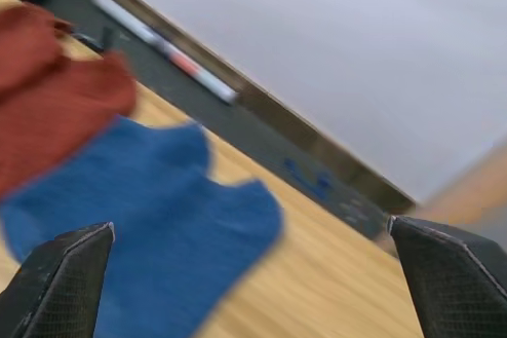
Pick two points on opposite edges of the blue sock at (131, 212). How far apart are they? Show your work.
Actual size ≈ 14.7 cm
Endpoints: (76, 156), (217, 301)
Apparent size = √((217 - 76)² + (301 - 156)²) = 202 px
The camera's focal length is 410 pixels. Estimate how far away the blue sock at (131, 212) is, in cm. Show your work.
Depth = focal length × actual size / apparent size = 410 × 14.7 / 202 = 29.8 cm
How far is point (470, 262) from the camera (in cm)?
7.1
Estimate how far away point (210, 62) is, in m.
1.210
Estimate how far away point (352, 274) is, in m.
0.303
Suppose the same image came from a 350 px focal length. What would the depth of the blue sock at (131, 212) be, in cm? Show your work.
Depth = focal length × actual size / apparent size = 350 × 14.7 / 202 = 25.5 cm
